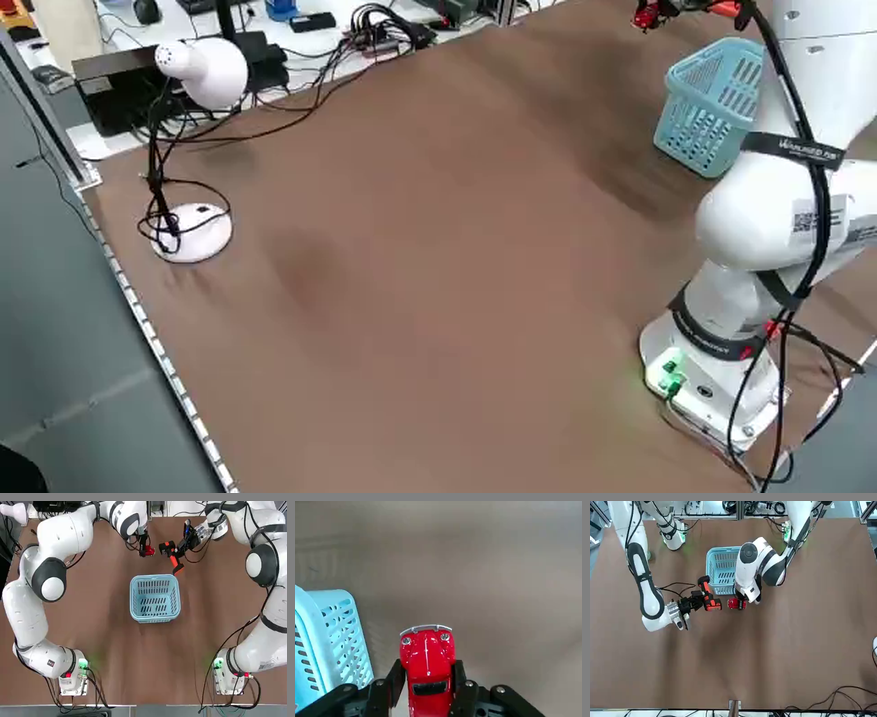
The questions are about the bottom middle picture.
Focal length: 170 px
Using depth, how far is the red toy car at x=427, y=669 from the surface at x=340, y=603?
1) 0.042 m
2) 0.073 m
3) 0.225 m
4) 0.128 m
3
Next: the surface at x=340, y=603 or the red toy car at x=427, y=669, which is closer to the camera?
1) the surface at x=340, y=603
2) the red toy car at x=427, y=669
2
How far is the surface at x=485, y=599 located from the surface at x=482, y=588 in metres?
0.024 m.
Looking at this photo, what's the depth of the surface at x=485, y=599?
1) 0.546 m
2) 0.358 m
2
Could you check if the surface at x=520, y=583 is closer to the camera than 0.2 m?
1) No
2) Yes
1
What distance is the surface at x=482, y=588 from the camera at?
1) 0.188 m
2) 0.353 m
2
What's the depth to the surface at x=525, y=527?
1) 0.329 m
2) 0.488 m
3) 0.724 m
1
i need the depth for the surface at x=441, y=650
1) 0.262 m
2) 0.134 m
2
